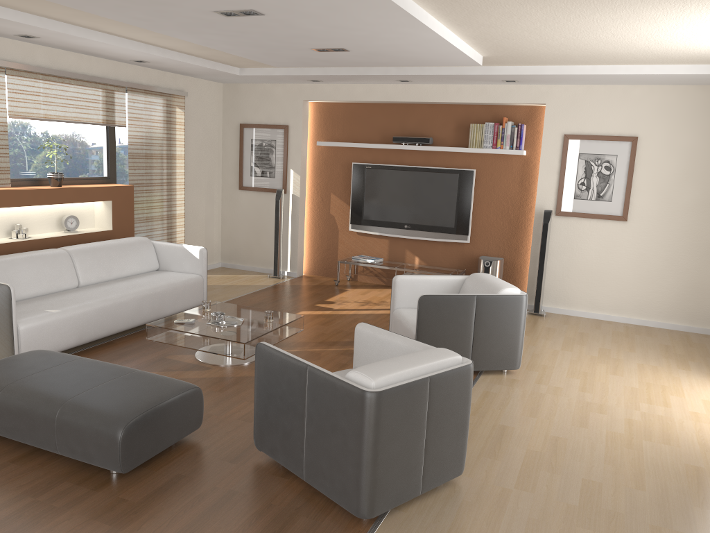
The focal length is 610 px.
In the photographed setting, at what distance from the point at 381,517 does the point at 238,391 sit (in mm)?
1719

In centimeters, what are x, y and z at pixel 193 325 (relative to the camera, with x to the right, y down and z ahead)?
(-125, 45, 477)

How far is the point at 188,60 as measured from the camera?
21.0 feet

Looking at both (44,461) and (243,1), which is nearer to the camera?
(44,461)

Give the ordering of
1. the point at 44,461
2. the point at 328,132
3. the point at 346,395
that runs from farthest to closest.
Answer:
the point at 328,132 → the point at 44,461 → the point at 346,395

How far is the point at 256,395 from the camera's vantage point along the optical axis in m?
3.34

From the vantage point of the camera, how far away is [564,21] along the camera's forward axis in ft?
13.2

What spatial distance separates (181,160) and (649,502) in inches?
250

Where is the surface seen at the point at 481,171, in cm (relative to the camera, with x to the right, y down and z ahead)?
(151, -114, 735)

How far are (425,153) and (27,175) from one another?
440 cm

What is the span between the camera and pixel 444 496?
3.09 metres

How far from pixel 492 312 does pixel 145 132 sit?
457cm

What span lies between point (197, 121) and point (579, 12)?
535 centimetres

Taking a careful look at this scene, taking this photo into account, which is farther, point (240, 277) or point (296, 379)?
point (240, 277)

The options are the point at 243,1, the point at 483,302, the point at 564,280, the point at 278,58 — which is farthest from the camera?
the point at 564,280

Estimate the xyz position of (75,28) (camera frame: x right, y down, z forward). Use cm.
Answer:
(-231, -196, 507)

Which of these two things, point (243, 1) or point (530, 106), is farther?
point (530, 106)

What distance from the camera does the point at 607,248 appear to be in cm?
669

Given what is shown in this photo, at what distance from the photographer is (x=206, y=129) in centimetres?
808

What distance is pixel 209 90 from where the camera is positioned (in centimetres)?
806

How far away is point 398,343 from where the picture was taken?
137 inches

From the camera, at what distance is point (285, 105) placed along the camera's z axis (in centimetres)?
797

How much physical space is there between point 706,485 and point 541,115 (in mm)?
4675
